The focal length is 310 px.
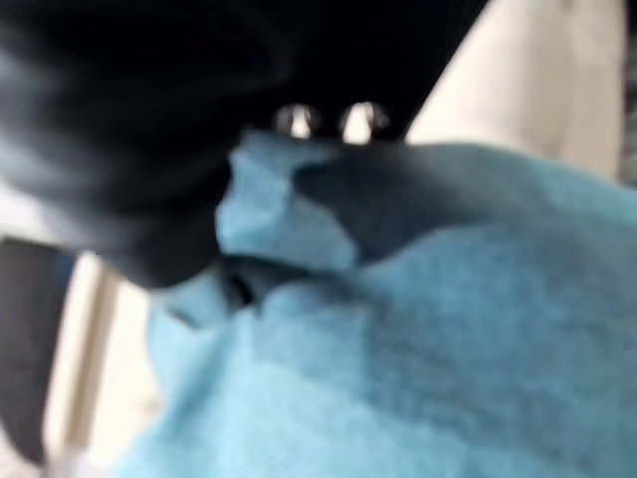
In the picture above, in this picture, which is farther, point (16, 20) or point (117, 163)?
point (117, 163)

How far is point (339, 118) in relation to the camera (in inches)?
4.74

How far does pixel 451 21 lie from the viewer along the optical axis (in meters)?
0.088

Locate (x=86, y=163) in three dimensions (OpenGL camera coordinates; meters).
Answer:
(-0.043, 0.018, -0.062)

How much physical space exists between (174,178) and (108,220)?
0.74 inches

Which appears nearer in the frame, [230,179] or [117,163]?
[117,163]

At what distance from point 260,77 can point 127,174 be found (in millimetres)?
41

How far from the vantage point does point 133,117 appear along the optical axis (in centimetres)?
6.2

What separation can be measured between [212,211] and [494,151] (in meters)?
0.140

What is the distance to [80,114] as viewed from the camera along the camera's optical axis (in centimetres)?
5.5

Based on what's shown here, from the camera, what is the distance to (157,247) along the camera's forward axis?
8.8cm

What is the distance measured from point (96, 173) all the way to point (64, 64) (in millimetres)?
22

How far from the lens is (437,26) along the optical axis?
0.087 m

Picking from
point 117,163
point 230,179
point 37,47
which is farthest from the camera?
point 230,179

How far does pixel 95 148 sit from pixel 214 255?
0.155 ft

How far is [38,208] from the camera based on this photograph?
0.074m

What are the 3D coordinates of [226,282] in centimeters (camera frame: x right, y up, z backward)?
(-2.7, -1.0, -11.0)

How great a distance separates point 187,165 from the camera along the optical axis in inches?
2.90

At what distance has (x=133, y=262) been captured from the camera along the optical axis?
0.088 metres

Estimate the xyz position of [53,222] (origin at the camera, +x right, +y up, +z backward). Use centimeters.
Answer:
(-6.2, 0.8, -7.8)

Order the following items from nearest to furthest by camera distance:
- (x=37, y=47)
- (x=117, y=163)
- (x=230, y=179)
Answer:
1. (x=37, y=47)
2. (x=117, y=163)
3. (x=230, y=179)
